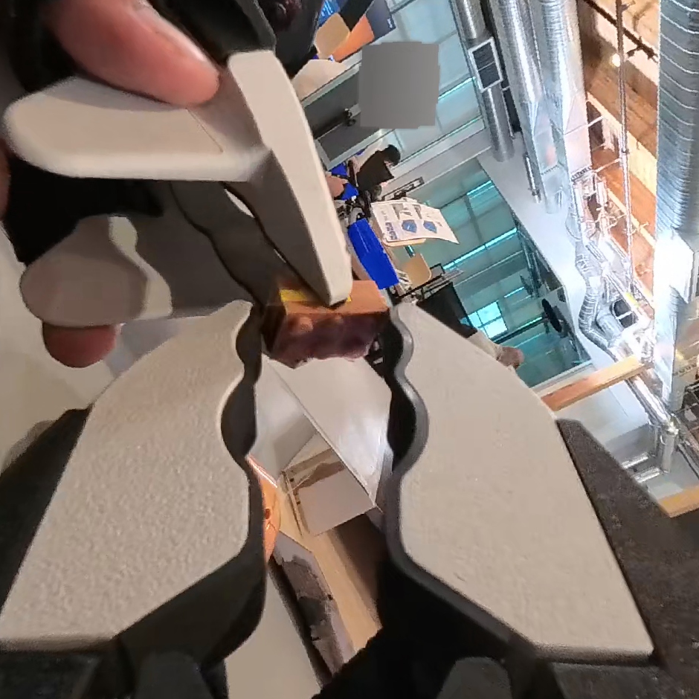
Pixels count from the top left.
What is the distance between the spot at (158, 149) and the spot at (21, 496), measured point to point, in inches? Format: JSON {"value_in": 2.7}
Depth to the spot at (55, 347), please. Measure in inches. Format: JSON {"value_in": 5.6}
Give the depth of the spot at (21, 496) relative to the camera. Measure in inches. Format: JSON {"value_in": 3.0}
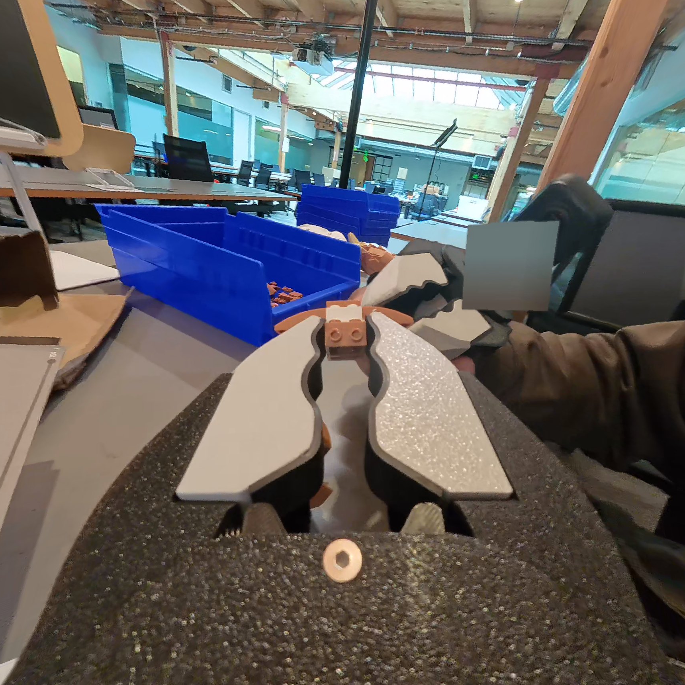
What is the distance between the spot at (98, 177) and the spot at (376, 674), measured point to point, in inches? Format: JSON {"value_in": 86.9}
Depth to the spot at (637, 102), please. Measure in inches. Format: JSON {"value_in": 164.6}
Give the depth of the spot at (359, 200) relative to the camera. Measure in inches. Format: JSON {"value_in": 39.3}
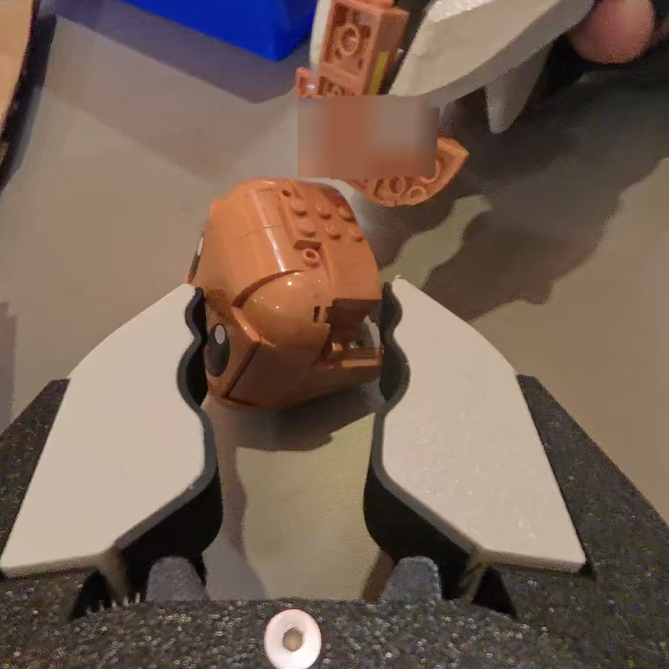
What is the distance between the spot at (411, 427) and the spot at (163, 262), measured point to point, in inches? Format: JSON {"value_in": 6.3}
Depth to the spot at (347, 4), please. Measure in inches. Format: JSON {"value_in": 4.2}
Give the depth of the spot at (163, 262) relative to the camera. Measure in inches. Format: JSON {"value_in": 8.1}
